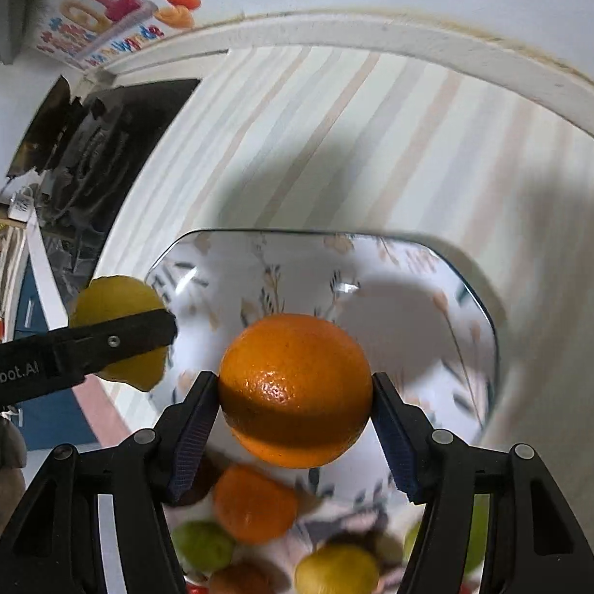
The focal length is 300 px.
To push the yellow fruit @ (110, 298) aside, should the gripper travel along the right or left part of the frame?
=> left
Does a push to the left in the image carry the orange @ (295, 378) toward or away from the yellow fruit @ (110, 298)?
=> toward
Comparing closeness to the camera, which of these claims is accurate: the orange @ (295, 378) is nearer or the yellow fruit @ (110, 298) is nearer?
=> the orange is nearer
